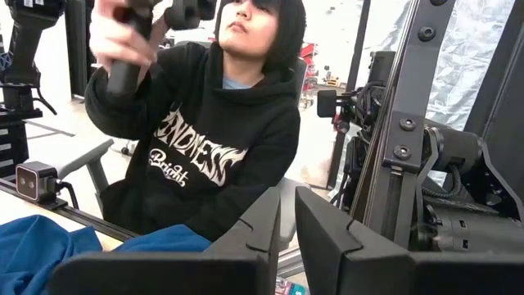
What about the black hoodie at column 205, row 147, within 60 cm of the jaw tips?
yes
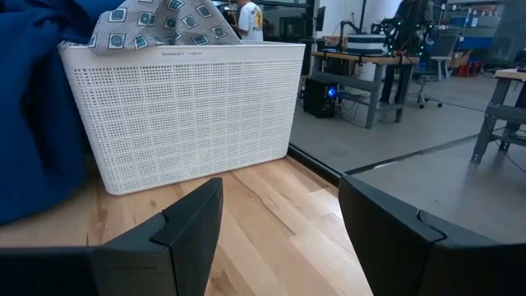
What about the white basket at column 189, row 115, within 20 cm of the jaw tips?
no
